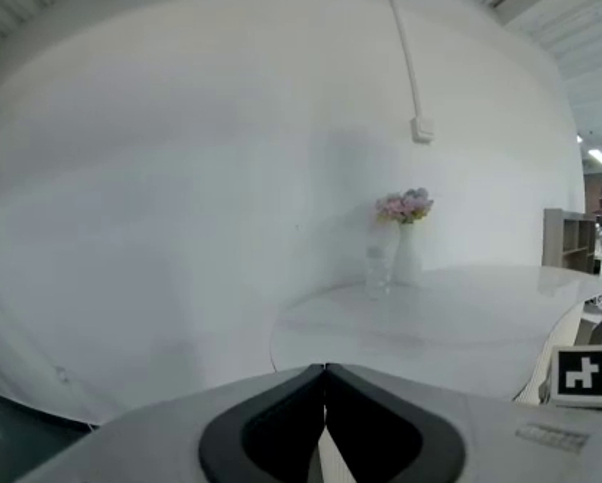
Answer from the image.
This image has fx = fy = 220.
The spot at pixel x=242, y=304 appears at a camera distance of 71.9 centimeters.
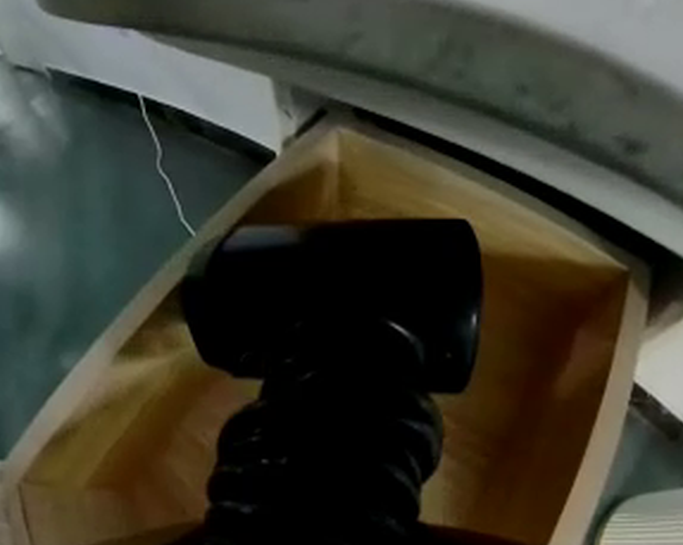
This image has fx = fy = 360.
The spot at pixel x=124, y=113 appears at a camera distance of 144.5 centimeters.
